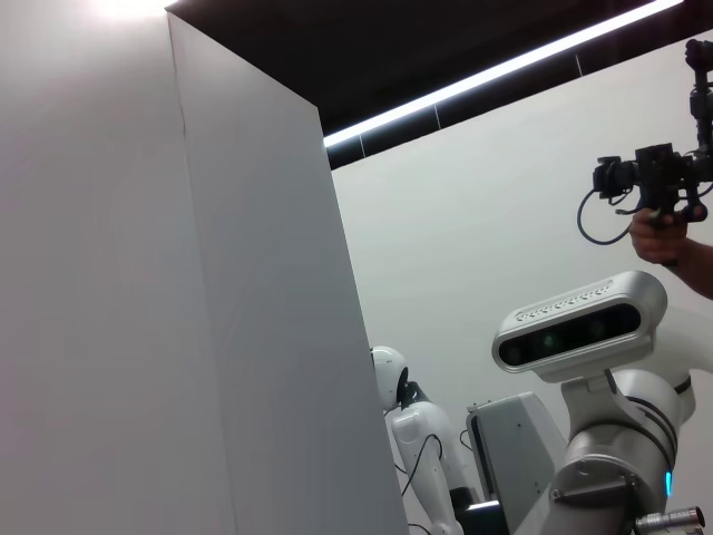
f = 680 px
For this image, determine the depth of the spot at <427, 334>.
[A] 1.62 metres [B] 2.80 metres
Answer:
[B] 2.80 metres
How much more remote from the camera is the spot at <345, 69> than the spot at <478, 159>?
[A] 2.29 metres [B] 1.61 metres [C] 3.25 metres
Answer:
[B] 1.61 metres
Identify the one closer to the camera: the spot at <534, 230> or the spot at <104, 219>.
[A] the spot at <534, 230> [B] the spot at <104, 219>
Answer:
[B] the spot at <104, 219>
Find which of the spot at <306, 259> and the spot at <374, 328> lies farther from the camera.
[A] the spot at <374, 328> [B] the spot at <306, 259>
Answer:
[A] the spot at <374, 328>
